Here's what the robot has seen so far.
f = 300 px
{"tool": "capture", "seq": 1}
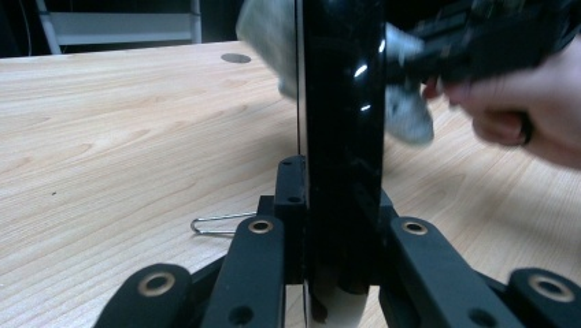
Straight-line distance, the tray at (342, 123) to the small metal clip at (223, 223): 16.8cm.
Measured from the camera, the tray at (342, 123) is 6.2cm away.
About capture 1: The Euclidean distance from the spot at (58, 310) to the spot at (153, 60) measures 37.2cm.
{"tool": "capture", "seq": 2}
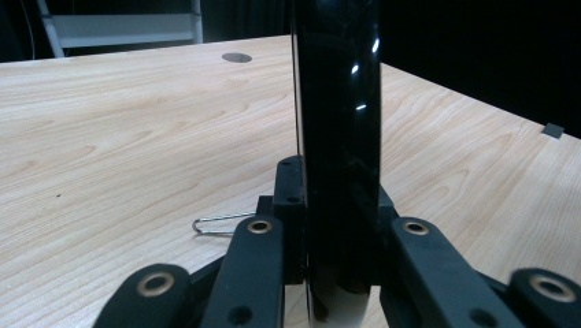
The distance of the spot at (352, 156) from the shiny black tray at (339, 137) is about 0.5cm.
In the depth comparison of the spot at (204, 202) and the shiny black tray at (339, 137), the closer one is the shiny black tray at (339, 137).
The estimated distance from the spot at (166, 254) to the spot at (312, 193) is 15.5cm.
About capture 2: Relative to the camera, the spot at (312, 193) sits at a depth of 6.4cm.
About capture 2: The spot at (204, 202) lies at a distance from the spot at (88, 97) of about 21.4cm.
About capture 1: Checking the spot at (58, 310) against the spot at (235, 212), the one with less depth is the spot at (58, 310).
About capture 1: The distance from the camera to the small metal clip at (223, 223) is 21.1cm.
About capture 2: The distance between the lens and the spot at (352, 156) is 6.1cm.
